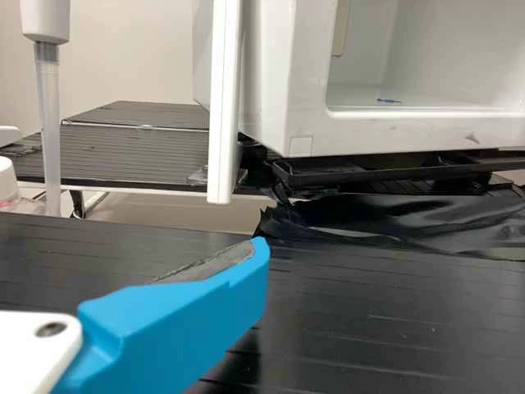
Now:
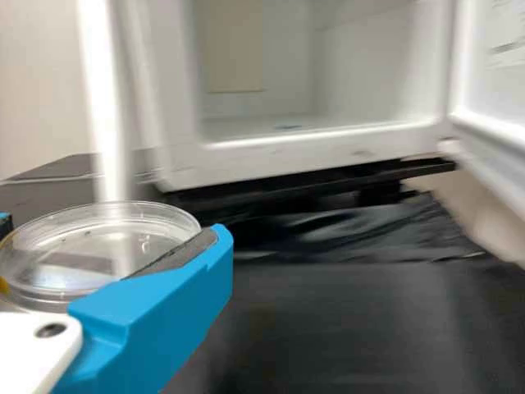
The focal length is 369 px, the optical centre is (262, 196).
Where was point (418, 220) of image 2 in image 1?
[519, 215]
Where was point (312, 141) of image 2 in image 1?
[425, 121]
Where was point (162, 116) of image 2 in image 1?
[292, 78]
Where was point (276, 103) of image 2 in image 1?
[346, 72]
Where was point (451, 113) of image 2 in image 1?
out of view
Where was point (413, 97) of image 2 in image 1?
[518, 85]
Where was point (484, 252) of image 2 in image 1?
out of view
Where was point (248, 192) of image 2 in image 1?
[355, 167]
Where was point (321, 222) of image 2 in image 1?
[417, 206]
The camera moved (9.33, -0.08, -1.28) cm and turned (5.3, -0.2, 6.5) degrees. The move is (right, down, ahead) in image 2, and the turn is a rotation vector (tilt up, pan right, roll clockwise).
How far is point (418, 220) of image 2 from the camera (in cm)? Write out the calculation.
Match in image 1: (519, 215)
Lens distortion: small
Without the rotation = (519, 215) rotated by (-5.3, 0.2, -6.5) degrees = (525, 220)
Parallax in x = 525 − 418 = 107 px
Pixels from centre = 525 − 262 = 263 px
Depth = (focal length × move right − pixels from centre × move ahead) / parallax = (369 × 9.33 − 263 × (-1.28)) / 107 = (3442.77 − (-336.64)) / 107 = 3779.41 / 107 = 35.3 cm
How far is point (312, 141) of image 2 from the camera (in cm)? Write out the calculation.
Match in image 1: (425, 121)
Lens distortion: small
Without the rotation = (425, 121) rotated by (-5.3, 0.2, -6.5) degrees = (416, 138)
Parallax in x = 416 − 312 = 104 px
Pixels from centre = 416 − 262 = 154 px
Depth = (focal length × move right − pixels from centre × move ahead) / parallax = (369 × 9.33 − 154 × (-1.28)) / 104 = (3442.77 − (-197.12)) / 104 = 3639.89 / 104 = 35.0 cm
